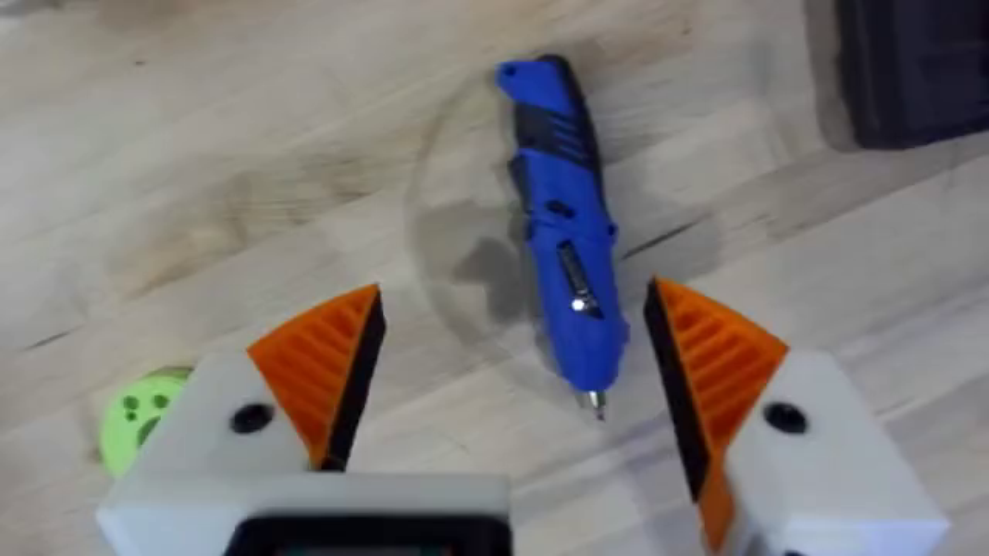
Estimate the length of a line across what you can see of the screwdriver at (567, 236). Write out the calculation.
True span ≈ 5.1 cm
Edges: (529, 245), (613, 227)
Apparent span = √((613 − 529)² + (245 − 227)²) = 86 px
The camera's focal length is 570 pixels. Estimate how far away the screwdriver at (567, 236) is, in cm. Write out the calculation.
Depth = focal length × true span ÷ apparent span = 570 × 5.1 ÷ 86 = 33.8 cm
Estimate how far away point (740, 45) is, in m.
0.354
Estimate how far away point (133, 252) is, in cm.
36.9
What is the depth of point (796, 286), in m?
0.373
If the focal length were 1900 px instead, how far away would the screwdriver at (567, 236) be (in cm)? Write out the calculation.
Depth = focal length × true span ÷ apparent span = 1900 × 5.1 ÷ 86 = 112.7 cm
